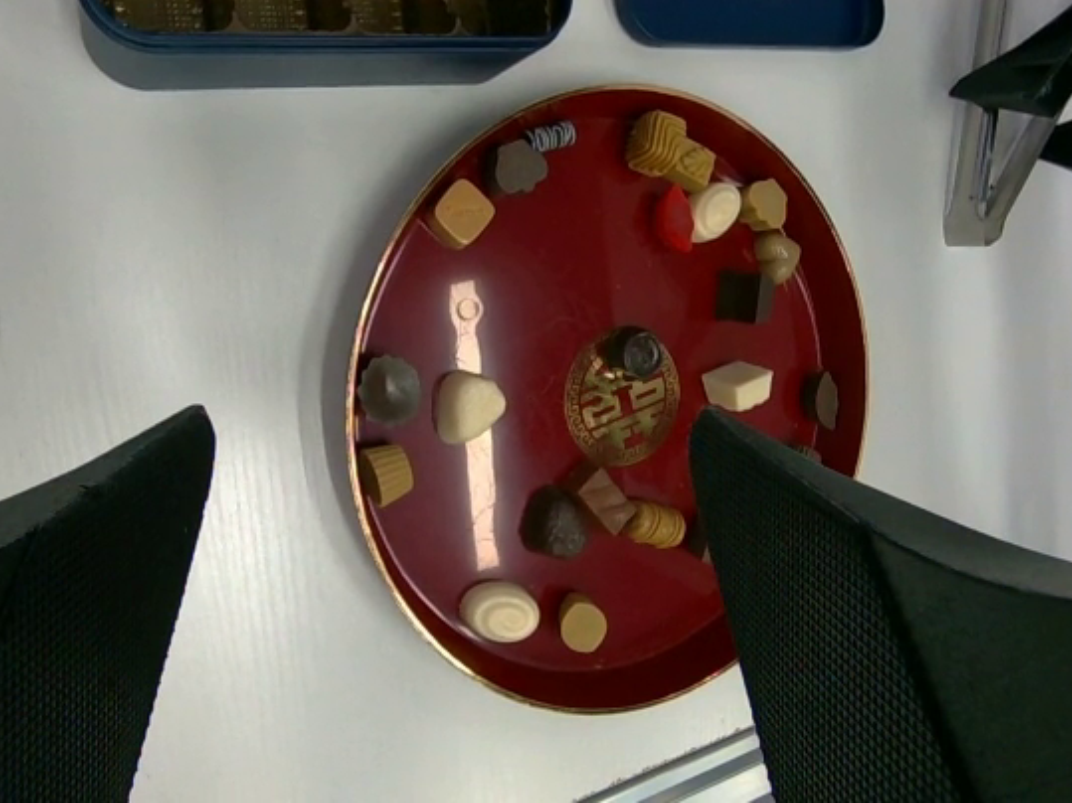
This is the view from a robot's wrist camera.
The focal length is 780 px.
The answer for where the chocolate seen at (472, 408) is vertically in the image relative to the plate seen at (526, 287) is down.
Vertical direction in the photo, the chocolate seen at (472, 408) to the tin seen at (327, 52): up.
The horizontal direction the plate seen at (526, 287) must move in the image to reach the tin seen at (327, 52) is left.
